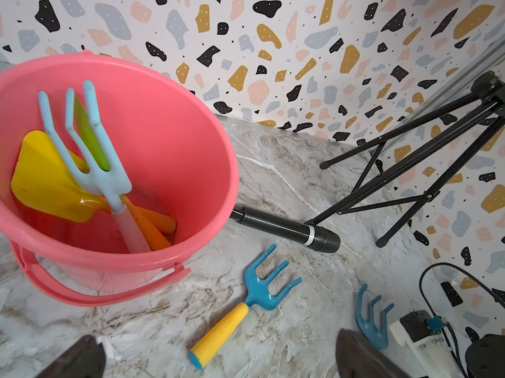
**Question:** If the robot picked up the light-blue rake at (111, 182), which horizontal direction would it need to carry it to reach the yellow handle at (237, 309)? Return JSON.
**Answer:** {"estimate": "right"}

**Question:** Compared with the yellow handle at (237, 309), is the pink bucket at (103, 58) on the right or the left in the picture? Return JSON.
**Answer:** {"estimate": "left"}

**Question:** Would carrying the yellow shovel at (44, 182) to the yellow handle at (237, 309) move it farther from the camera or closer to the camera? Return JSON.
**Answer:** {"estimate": "farther"}

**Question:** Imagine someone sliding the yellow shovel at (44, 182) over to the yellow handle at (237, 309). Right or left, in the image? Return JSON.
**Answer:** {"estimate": "right"}

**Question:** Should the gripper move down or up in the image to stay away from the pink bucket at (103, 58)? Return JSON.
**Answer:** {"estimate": "down"}

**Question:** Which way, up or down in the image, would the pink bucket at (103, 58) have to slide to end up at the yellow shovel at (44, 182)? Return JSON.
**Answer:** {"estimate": "down"}

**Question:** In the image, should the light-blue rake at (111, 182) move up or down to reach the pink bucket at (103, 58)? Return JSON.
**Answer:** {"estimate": "up"}

